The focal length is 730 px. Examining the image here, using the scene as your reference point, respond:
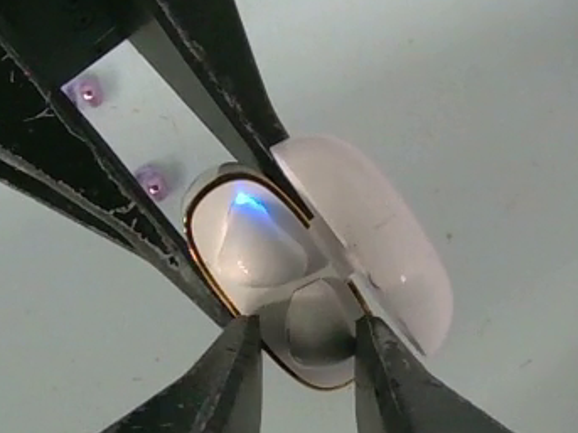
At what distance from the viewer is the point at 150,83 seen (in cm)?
50.6

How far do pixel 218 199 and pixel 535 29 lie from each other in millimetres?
475

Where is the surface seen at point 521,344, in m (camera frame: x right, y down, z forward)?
(0.165, 0.091, 0.507)

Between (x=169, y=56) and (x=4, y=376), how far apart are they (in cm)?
37.3

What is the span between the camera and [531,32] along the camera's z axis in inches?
21.59

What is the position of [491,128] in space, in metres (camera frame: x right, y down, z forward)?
(0.149, -0.064, 0.531)

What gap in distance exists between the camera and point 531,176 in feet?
1.736

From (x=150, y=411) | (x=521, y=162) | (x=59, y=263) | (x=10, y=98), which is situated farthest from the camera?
(x=521, y=162)

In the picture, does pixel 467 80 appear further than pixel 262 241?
Yes

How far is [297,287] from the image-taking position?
13.9 cm

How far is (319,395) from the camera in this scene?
0.493 metres

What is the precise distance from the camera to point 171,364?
476 millimetres

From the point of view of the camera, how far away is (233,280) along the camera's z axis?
0.139m

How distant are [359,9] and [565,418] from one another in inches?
12.97

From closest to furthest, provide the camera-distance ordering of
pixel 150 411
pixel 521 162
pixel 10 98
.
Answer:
pixel 150 411 < pixel 10 98 < pixel 521 162

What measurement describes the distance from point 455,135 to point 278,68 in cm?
13.7

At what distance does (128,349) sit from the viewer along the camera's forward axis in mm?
475

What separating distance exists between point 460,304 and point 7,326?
305mm

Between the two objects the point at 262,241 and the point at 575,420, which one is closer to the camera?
the point at 262,241

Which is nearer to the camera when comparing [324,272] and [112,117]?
[324,272]

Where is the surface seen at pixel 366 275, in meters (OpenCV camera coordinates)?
(0.015, 0.011, 0.137)

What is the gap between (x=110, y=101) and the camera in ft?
1.639

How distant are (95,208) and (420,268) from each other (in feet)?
0.210
